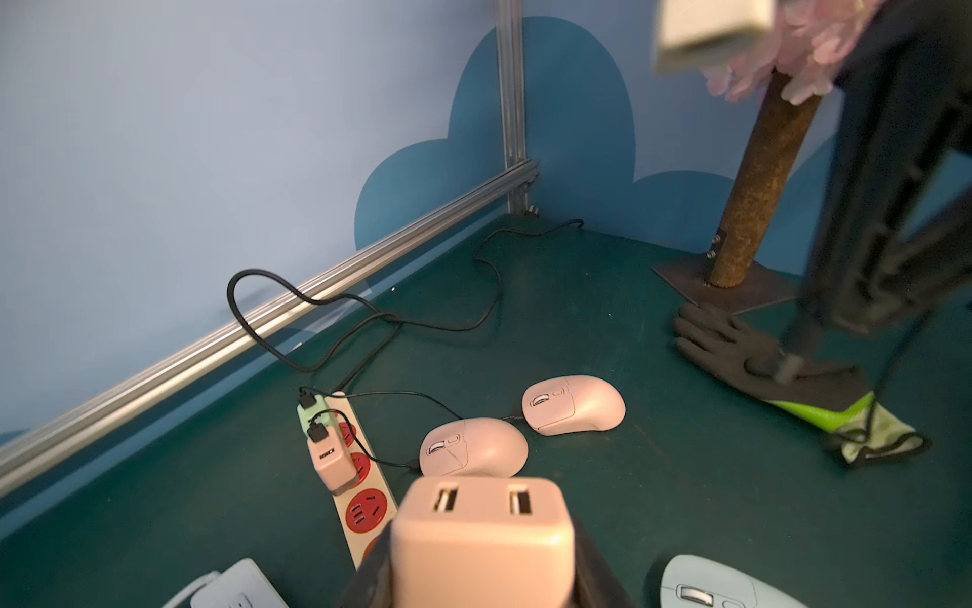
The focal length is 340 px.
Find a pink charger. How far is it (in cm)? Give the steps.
Pixel: (480, 520)
Edge pixels: (390, 542), (574, 542)
Span in the image = 574 - 390 = 184 px
True span ~ 3.9 cm
Depth = focal length * true span / span in the image = 340 * 3.9 / 184 = 7.2 cm
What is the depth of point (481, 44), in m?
0.586
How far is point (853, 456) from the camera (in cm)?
29.4
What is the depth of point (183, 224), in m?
0.383
